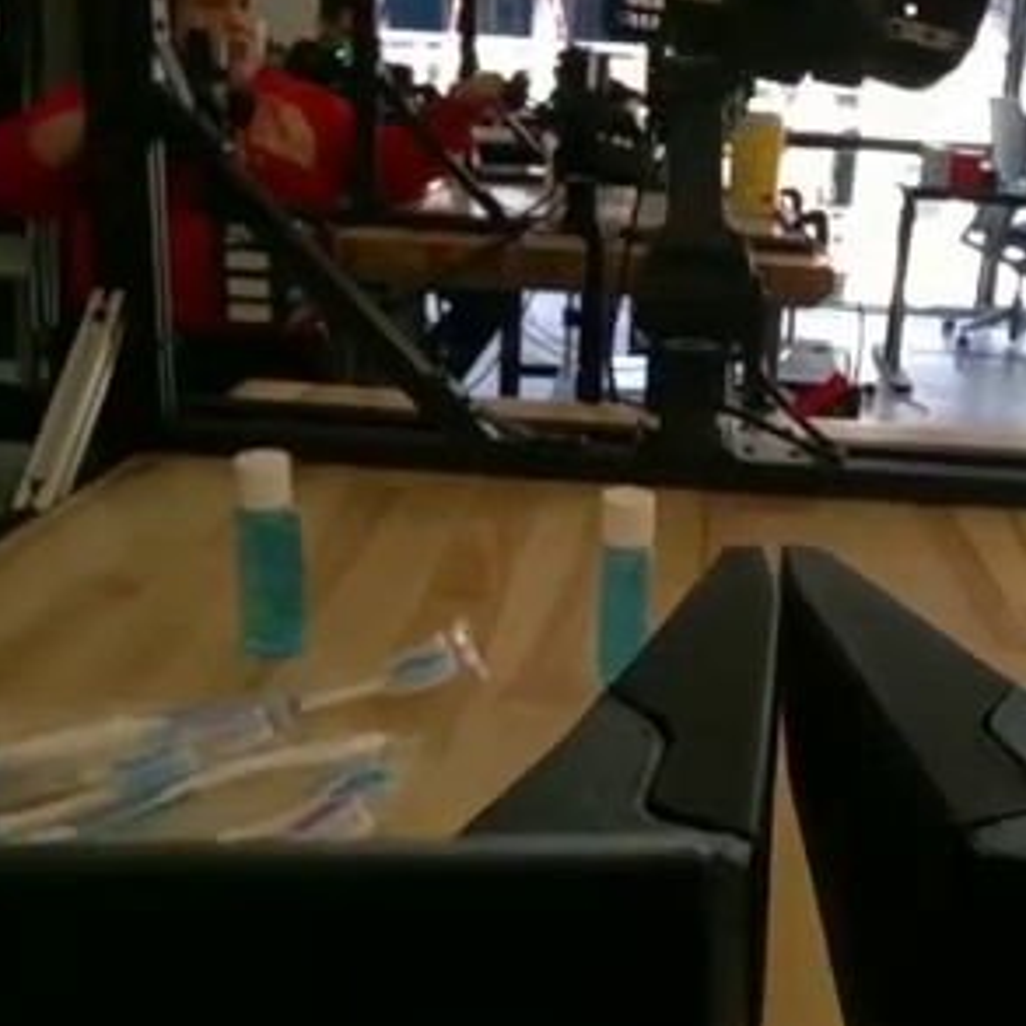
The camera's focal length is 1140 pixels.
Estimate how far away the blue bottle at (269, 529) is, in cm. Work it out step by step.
Actual size ≈ 9.4 cm
Opposite edges: (268, 449), (272, 659)
Size in the image = √((272 − 268)² + (659 − 449)²) = 210 px
Depth = focal length × actual size ÷ size in the image = 1140 × 9.4 ÷ 210 = 51.0 cm
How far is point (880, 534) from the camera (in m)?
0.689
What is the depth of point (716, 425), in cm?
75.1
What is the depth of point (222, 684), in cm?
47.9
